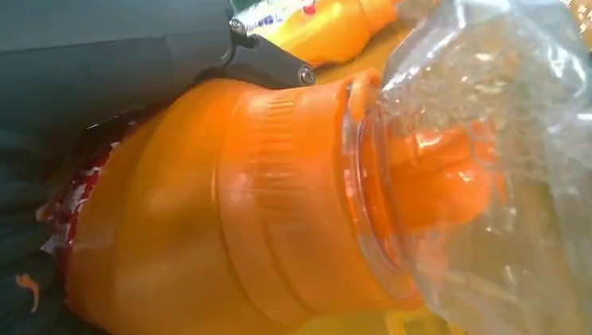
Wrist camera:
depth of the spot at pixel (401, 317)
The spot at pixel (401, 317) sits about 6.1 inches away.

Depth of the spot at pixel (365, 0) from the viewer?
12.2 inches or so.

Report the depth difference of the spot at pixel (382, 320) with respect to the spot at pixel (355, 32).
-6.3 inches, approximately.

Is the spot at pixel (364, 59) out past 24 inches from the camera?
No

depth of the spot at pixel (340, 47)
12.7 inches from the camera.

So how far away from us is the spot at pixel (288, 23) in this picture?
Close to 12.6 inches.

